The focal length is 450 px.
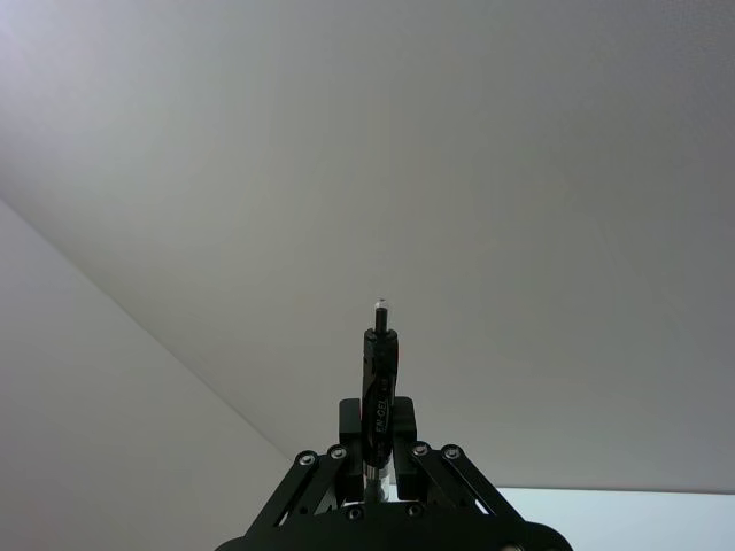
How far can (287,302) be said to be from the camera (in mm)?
500

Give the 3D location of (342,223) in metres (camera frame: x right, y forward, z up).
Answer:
(-0.018, 0.375, 0.044)

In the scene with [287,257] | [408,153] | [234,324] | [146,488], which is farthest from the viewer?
[146,488]

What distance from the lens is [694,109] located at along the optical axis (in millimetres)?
213

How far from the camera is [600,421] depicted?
38.9 centimetres

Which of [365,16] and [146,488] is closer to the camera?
[365,16]

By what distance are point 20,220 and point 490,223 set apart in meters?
0.81

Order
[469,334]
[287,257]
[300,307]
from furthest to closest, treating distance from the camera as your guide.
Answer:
[300,307]
[287,257]
[469,334]

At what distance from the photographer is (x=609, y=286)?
297 millimetres

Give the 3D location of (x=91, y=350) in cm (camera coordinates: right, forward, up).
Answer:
(-46.5, 76.4, -12.7)

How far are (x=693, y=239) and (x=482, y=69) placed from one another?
5.98 inches

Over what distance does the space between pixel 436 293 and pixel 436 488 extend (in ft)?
0.83

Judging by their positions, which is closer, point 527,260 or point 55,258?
point 527,260

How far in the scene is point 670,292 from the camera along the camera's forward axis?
0.28 meters

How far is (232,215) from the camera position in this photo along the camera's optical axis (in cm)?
44.1

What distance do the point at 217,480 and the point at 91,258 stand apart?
446 mm

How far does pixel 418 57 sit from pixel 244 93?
14.1 cm

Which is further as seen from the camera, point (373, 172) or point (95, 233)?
point (95, 233)

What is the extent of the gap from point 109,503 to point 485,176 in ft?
2.55

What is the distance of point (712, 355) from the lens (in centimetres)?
29.5

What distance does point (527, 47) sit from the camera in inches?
8.97

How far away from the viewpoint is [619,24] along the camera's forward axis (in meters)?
0.20

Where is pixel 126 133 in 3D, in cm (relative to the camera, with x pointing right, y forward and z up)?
(-23.0, 43.5, 13.8)
